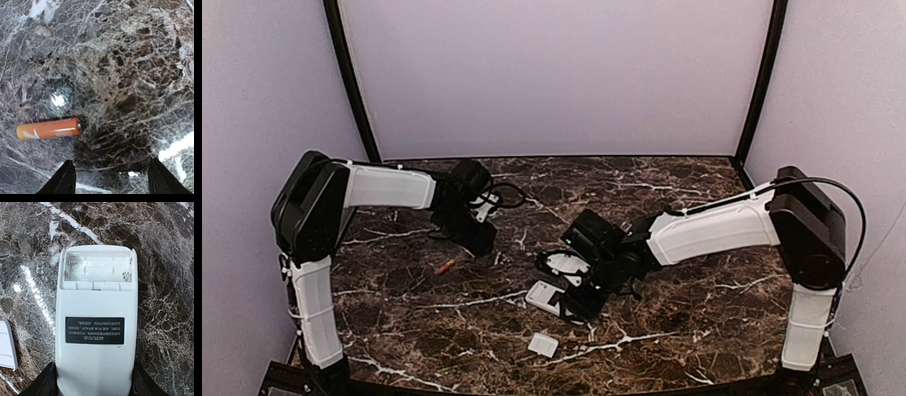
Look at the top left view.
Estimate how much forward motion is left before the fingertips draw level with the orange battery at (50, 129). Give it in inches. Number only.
0.4
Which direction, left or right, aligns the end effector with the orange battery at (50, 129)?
left
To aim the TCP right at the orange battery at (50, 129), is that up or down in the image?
up
